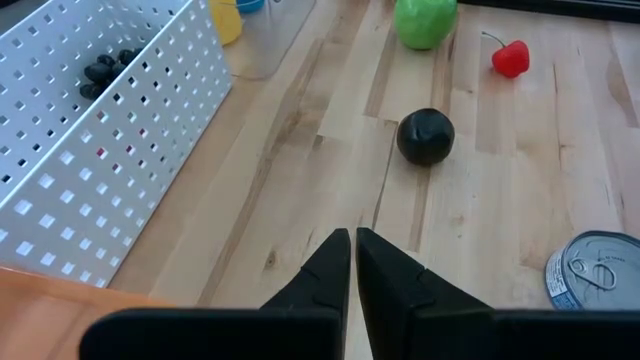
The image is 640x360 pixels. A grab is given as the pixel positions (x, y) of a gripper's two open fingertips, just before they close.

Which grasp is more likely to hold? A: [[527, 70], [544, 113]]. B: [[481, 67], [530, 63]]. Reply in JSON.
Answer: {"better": "B", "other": "finger_hits_object"}

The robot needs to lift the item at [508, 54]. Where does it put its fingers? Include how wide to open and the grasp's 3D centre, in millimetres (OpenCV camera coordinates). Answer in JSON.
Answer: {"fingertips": [[482, 70], [534, 64]], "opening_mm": 70, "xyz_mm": [239, -148, 412]}

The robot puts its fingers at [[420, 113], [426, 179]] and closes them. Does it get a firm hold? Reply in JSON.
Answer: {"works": true}

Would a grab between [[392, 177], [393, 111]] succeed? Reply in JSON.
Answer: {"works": false, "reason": "slips"}

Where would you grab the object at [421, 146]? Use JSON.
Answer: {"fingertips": [[387, 133], [460, 155]]}

